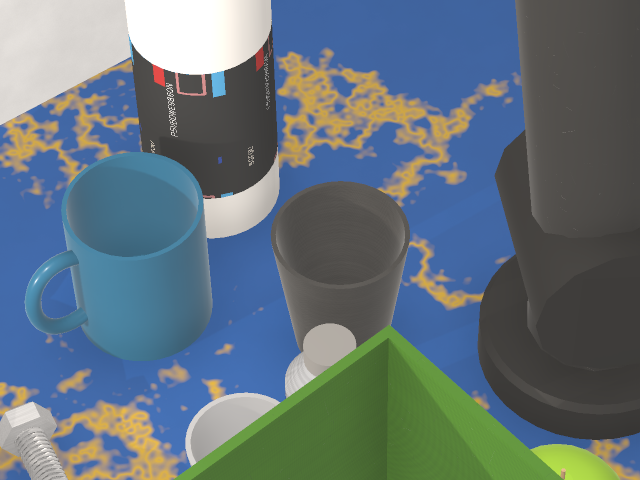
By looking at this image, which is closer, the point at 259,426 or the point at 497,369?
the point at 259,426

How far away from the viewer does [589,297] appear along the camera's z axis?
4.073ft

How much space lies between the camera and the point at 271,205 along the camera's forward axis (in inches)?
57.32

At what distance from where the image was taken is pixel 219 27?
1.297 meters

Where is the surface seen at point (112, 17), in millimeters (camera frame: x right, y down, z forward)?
(-158, -170, 1689)

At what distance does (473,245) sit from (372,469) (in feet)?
0.739

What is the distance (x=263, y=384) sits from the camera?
53.94 inches

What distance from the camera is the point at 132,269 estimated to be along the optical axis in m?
1.312

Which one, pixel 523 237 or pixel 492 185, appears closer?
pixel 523 237

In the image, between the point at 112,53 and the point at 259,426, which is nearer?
the point at 259,426

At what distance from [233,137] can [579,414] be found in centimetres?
27.3

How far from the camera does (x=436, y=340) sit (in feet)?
4.558

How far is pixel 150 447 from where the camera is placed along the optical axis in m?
1.342

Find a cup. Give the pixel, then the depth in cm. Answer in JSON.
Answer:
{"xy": [340, 253], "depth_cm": 138.0}

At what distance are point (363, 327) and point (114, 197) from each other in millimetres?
181

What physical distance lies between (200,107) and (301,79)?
19.8 cm

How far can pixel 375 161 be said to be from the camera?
4.870 feet

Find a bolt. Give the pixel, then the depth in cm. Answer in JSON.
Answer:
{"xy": [32, 440], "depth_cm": 131.8}

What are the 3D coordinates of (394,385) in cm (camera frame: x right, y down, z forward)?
(4.1, 7.9, 120.7)
